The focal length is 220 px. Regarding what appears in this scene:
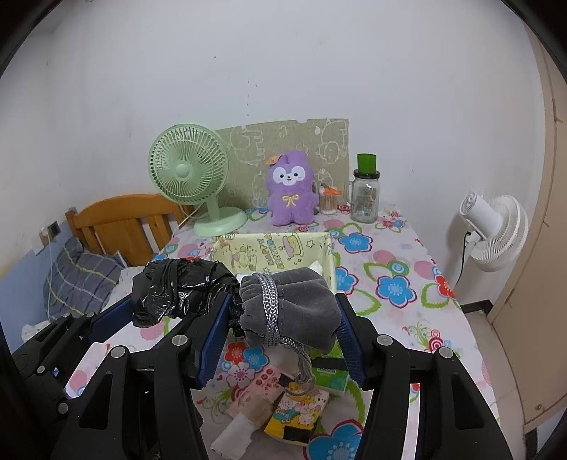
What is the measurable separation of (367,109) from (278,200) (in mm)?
396

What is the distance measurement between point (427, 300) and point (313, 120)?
56.2cm

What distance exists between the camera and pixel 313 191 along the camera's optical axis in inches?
23.89

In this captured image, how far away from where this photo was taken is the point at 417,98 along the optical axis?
18.82 inches

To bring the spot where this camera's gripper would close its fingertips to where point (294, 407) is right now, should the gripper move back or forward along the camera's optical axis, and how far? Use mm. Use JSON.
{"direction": "forward", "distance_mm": 64}

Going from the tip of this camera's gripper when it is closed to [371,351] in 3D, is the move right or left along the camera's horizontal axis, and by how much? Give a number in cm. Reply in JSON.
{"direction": "right", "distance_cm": 3.2}

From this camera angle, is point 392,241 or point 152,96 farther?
point 152,96

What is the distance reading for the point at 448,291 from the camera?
1.057ft

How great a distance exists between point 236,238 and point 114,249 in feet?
3.146

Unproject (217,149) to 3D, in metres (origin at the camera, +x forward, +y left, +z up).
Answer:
(0.463, 0.151, 0.218)

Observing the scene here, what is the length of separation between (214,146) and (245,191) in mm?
272

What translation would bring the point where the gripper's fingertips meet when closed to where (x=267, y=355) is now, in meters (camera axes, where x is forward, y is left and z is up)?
(0.153, 0.021, -0.126)

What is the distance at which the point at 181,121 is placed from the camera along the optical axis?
0.601 m

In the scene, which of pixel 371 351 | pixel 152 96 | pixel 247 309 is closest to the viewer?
pixel 371 351

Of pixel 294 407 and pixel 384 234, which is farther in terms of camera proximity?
pixel 384 234

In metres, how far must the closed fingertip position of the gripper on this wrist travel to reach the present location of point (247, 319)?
0.035

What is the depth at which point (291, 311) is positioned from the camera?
0.098 meters

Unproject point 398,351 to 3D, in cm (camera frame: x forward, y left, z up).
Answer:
(6.5, -4.3, -4.0)

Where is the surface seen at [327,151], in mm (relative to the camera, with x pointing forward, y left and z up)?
(624, -140, 280)

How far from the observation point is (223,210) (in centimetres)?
70.1

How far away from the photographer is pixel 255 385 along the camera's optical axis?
235mm

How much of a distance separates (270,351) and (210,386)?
0.103 metres

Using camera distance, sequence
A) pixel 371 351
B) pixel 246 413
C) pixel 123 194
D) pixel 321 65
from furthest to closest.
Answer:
1. pixel 123 194
2. pixel 321 65
3. pixel 246 413
4. pixel 371 351

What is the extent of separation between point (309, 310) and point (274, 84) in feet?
2.166

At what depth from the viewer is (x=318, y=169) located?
0.657 m

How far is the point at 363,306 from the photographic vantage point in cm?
33.8

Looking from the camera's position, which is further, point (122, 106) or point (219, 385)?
point (122, 106)
